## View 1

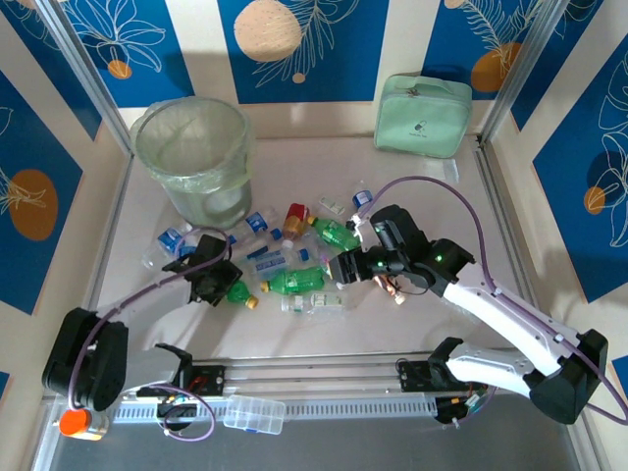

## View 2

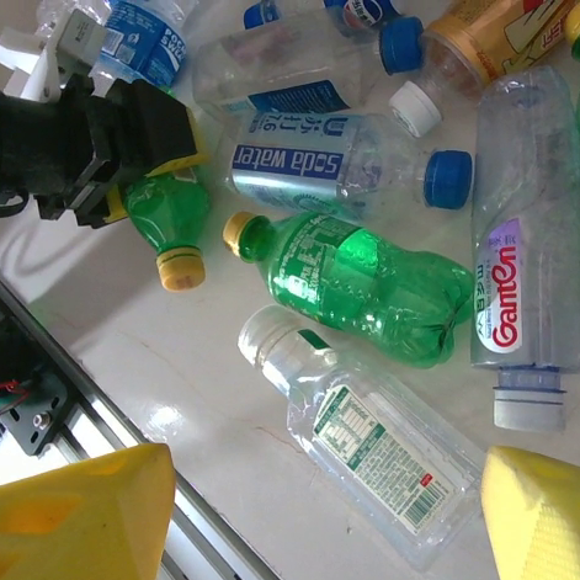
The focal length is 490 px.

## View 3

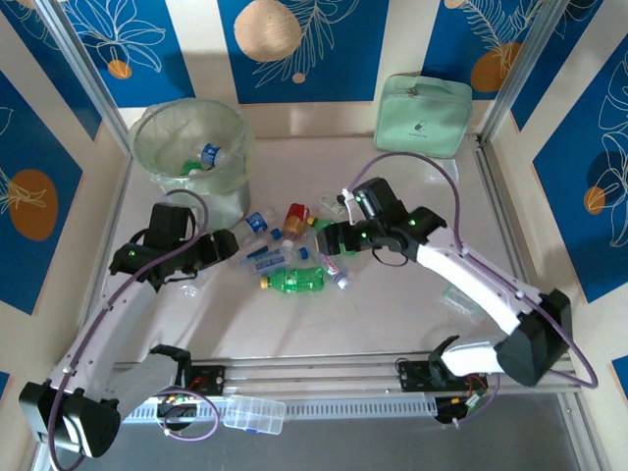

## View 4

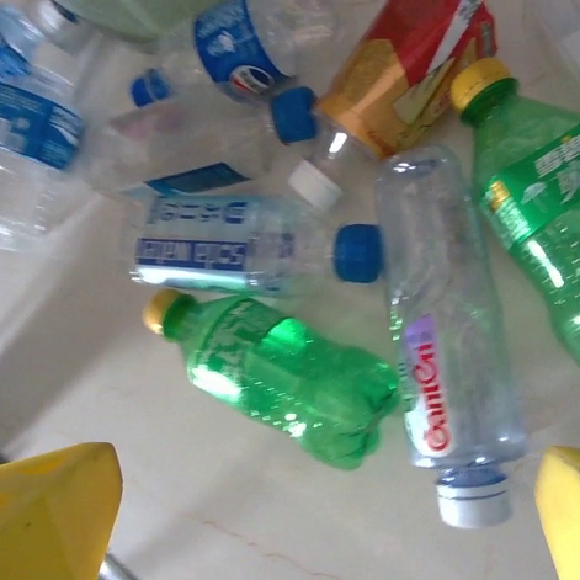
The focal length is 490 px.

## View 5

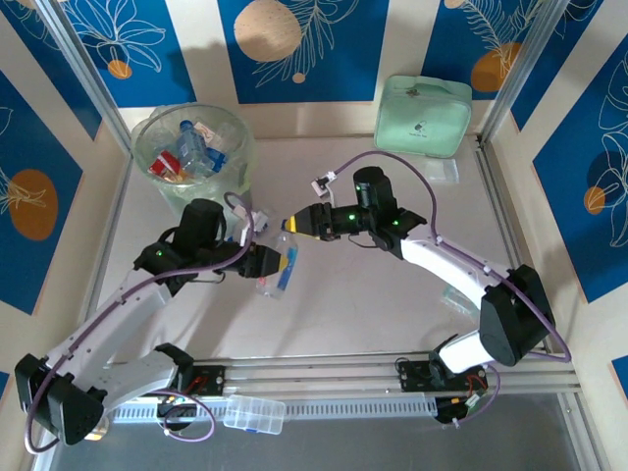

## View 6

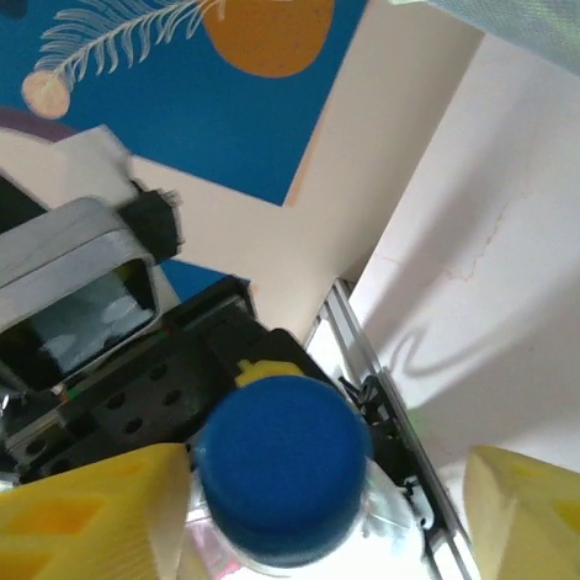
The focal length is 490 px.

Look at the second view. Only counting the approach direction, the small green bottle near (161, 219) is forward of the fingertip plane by 9.8 inches.
